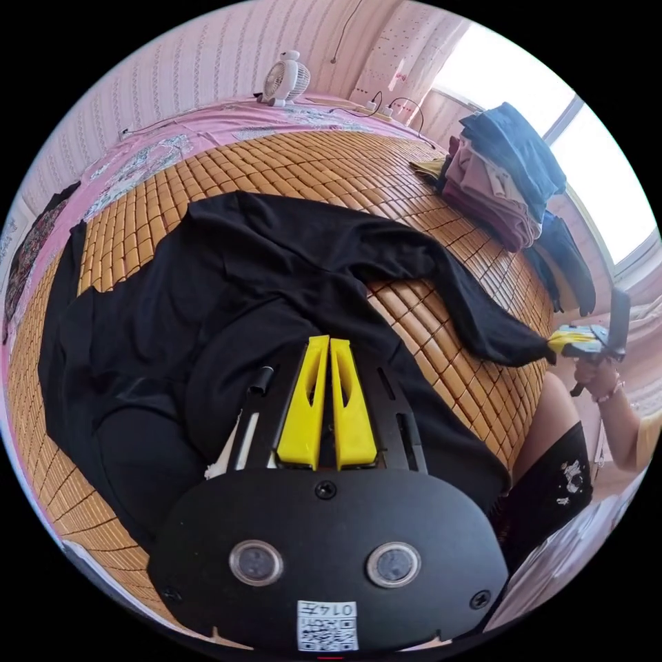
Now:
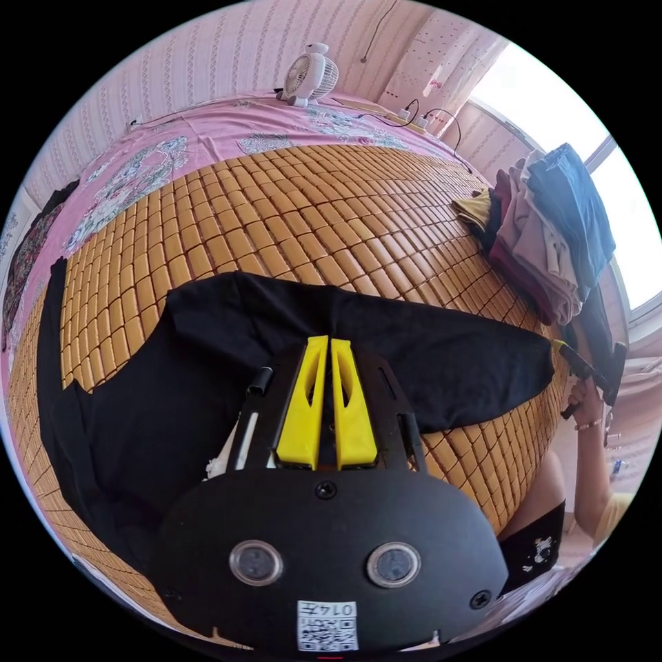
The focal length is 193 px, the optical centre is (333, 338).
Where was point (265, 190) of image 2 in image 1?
[261, 159]
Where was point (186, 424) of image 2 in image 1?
[198, 282]
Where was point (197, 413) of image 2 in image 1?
[209, 272]
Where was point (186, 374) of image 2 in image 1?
[204, 250]
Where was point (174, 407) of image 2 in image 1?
[190, 273]
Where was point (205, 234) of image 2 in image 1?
[219, 182]
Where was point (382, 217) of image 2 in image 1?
[348, 170]
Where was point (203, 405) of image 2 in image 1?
[215, 266]
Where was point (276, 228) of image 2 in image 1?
[271, 176]
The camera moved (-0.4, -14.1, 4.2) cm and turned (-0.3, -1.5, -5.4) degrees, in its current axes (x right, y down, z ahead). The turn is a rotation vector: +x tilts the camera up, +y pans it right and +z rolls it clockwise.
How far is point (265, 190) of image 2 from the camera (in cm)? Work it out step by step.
In image 1: (261, 159)
Lens distortion: too large to triangulate
Depth ≈ 20.6 cm
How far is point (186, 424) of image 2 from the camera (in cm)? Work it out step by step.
In image 1: (198, 282)
Lens distortion: too large to triangulate
Depth ≈ 12.4 cm
